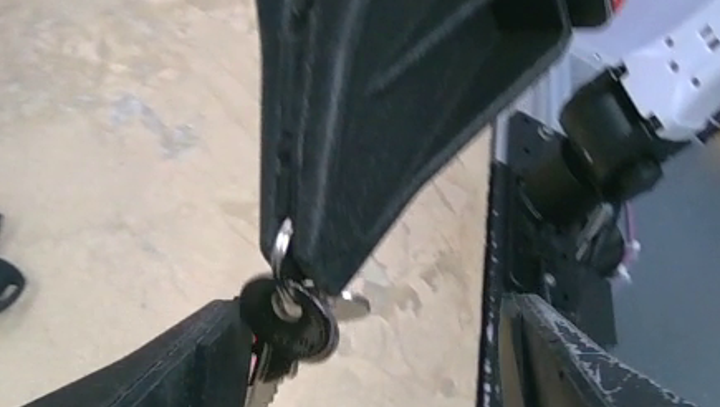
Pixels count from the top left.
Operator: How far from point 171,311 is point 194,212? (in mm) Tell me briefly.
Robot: About 69 mm apart.
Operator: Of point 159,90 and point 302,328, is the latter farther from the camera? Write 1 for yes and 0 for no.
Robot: 0
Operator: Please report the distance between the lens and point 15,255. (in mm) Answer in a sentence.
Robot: It's 385 mm away.
